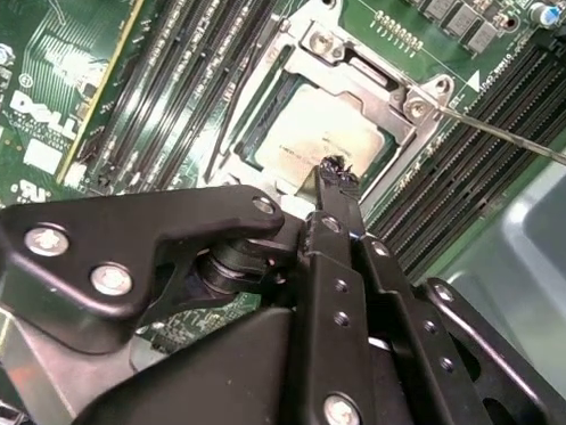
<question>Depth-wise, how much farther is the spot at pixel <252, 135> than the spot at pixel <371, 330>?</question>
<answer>8.0 cm</answer>
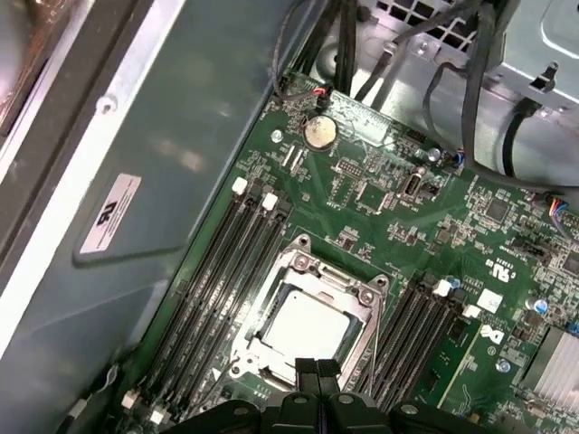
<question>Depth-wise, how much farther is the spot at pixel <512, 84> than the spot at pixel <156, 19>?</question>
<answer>7.1 cm</answer>
